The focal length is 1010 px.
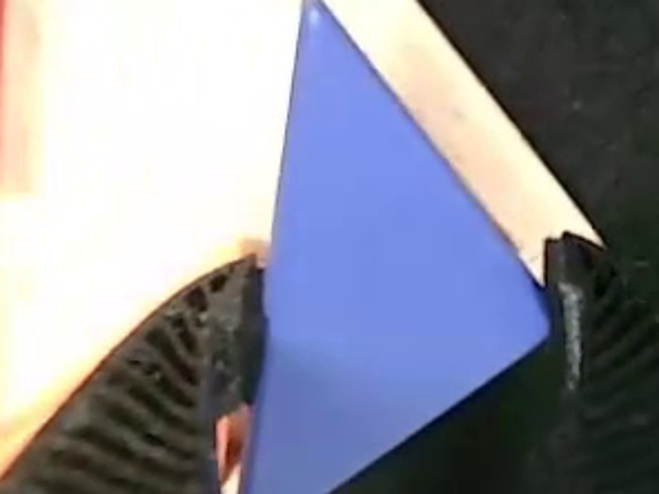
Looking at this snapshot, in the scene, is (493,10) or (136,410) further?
(493,10)

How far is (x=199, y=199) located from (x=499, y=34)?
49 mm

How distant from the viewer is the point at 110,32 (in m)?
0.14

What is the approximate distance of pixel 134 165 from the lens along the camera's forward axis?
0.14 m

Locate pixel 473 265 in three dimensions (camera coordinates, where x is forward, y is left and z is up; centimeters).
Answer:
(12.9, -1.8, -0.2)

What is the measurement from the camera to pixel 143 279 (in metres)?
0.15

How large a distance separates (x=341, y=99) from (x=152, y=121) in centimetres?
3.0

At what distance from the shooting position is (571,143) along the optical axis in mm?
151

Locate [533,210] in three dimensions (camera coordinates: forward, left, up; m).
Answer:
(0.148, -0.030, 0.005)

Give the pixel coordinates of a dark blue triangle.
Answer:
(366, 257)

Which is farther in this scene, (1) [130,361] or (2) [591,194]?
(2) [591,194]

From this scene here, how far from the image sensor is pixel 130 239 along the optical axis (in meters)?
0.15

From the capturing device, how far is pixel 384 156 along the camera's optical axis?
0.13 m

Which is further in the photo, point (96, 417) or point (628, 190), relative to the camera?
point (628, 190)

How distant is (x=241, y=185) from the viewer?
145mm

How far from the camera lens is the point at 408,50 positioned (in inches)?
5.51

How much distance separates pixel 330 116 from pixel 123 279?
4.1 cm
